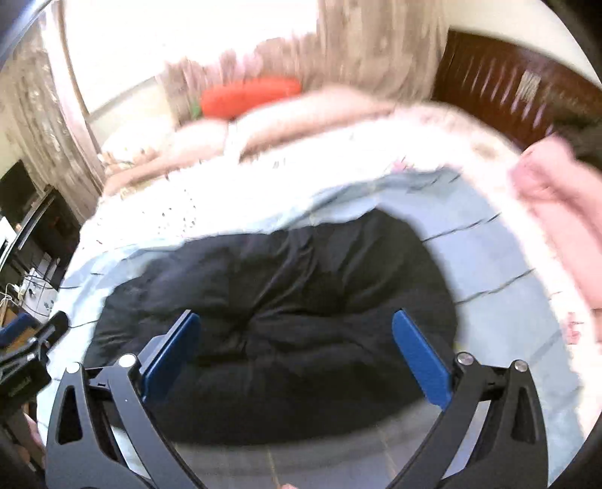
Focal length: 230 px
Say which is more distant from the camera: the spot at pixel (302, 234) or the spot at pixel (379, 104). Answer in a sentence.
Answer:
Checking the spot at pixel (302, 234) against the spot at pixel (379, 104), the farther from the camera turns out to be the spot at pixel (379, 104).
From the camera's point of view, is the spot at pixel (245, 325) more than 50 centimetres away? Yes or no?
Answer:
No.
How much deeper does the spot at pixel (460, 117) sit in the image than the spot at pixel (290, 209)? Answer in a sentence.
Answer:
Measured from the camera, the spot at pixel (460, 117) sits behind the spot at pixel (290, 209) by 31.7 centimetres.
